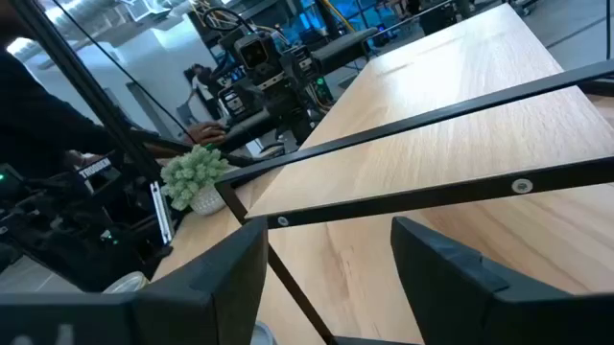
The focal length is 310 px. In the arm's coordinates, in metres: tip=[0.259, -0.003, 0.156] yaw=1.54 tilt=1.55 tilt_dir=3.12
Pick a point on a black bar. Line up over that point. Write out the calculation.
Black bar: at (587, 172)
Where the gripper would land: (363, 281)
Error right in the picture ≈ 0.095 m
Error up in the picture ≈ 0.015 m
Picture right, in the arm's axes = (cos(yaw), sin(yaw)) = (cos(1.54), sin(1.54)) = (0.031, 1.000)
Picture up, in the arm's axes = (-sin(yaw), cos(yaw)) = (-1.000, 0.031)
Move = error right × picture right + error up × picture up = 0.095 × (0.031, 1.000) + 0.015 × (-1.000, 0.031) = (-0.012, 0.095) m
Target = tip + move = (0.259, -0.003) + (-0.012, 0.095) = (0.247, 0.092) m
Length of the move = √((-0.012)² + 0.095²) = 0.096 m
Lined up already (within 0.02 m)? 0.096 ≥ 0.02, so no
